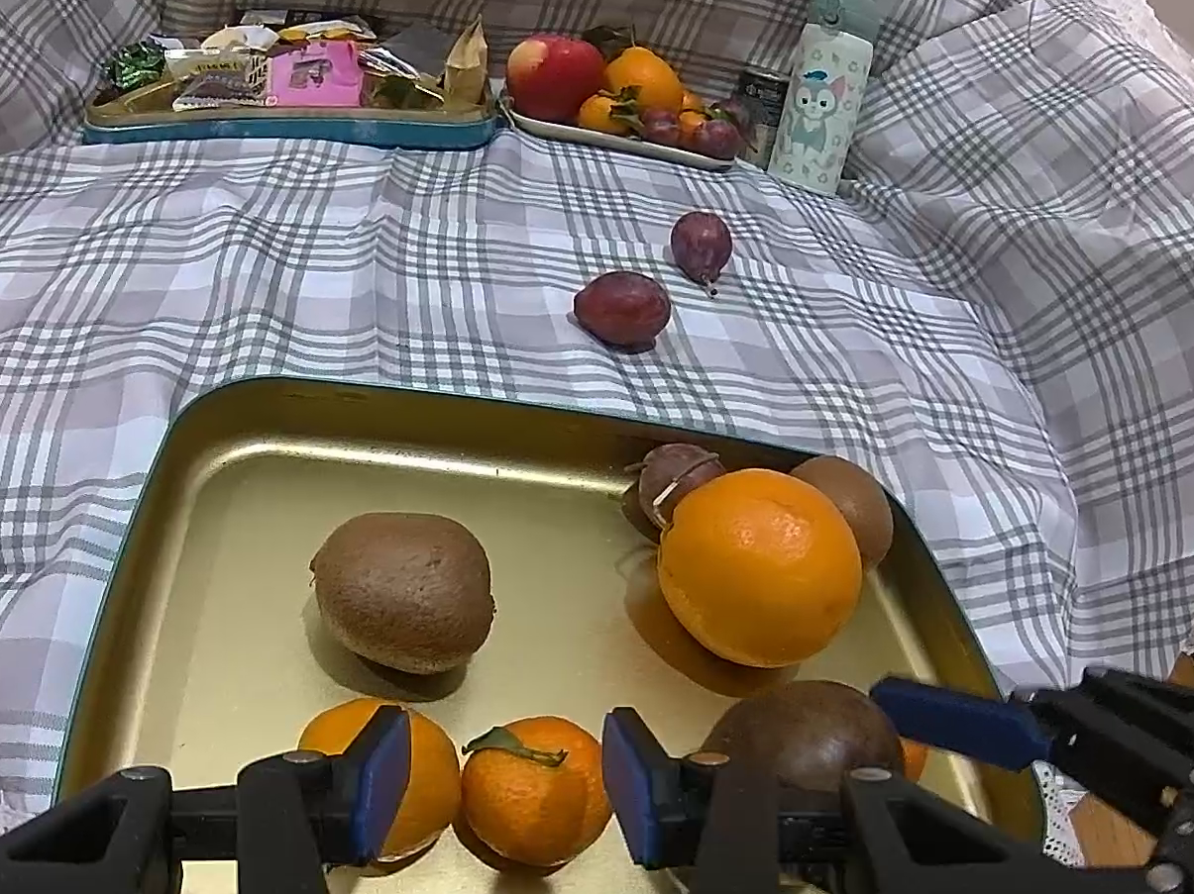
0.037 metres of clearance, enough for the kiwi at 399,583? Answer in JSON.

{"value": false}

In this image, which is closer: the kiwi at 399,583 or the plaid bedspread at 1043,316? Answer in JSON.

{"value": "kiwi"}

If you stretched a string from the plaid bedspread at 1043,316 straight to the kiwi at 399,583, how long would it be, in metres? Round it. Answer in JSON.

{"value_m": 0.49}

